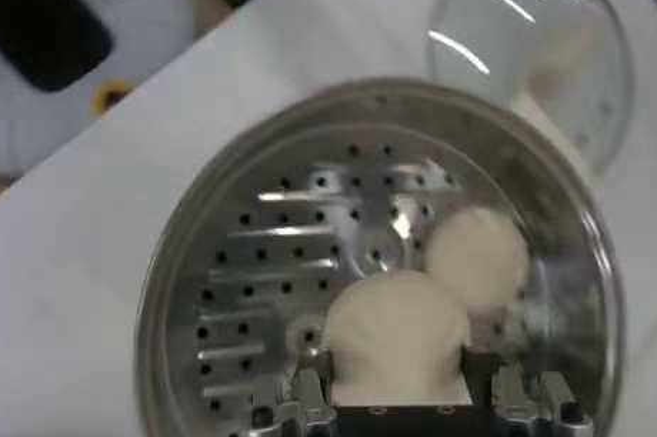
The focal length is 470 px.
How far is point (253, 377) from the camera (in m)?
0.30
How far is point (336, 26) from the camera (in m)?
0.48
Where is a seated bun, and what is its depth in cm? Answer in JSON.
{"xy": [479, 256], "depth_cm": 31.5}
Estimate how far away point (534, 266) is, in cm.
35.9
